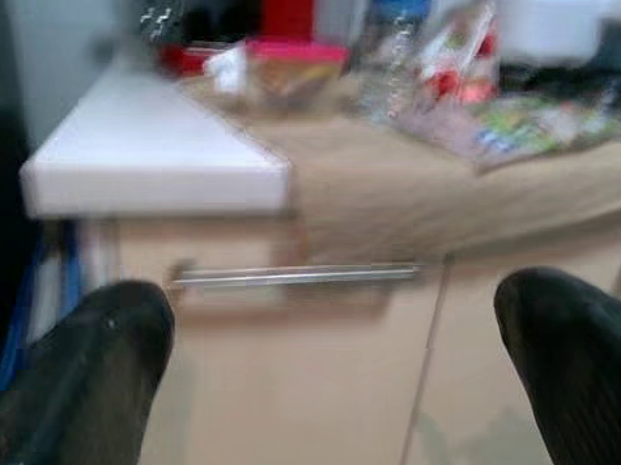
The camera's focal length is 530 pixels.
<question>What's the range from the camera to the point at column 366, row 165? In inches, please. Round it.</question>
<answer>16 inches</answer>
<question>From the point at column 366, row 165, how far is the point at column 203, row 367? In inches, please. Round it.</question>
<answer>9 inches</answer>
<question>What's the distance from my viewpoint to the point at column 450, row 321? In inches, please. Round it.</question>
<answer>19 inches</answer>
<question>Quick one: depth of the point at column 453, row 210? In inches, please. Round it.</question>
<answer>16 inches</answer>
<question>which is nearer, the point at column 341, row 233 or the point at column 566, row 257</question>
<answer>The point at column 341, row 233</answer>
